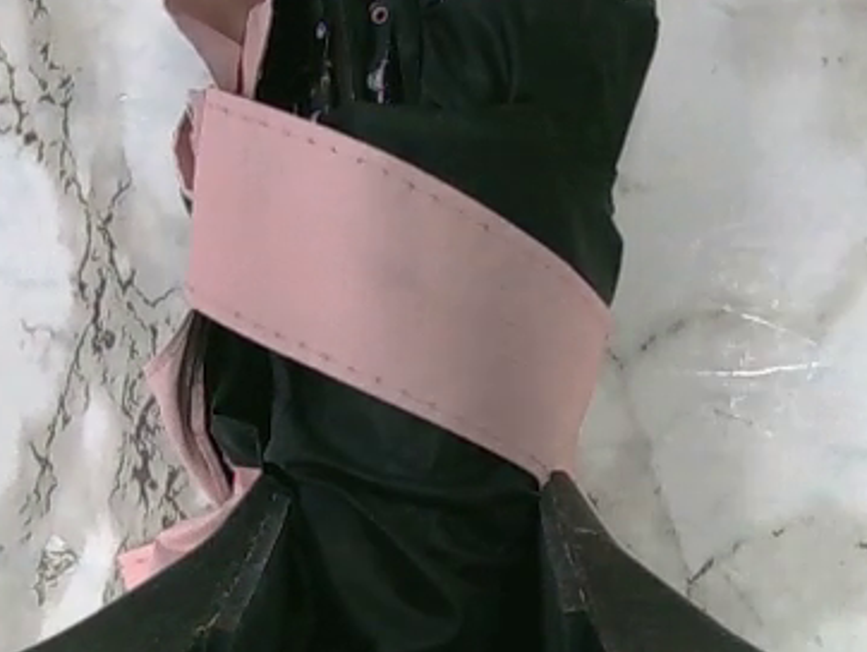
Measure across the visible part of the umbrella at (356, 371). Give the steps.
Real size ≈ 6.2 cm
Endpoints: (167, 347), (587, 401)
Size in pixels = √((587 − 167)² + (401 − 347)²) = 423 px
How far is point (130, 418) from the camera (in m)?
0.173
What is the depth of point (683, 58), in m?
0.184
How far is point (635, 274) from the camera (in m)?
0.177
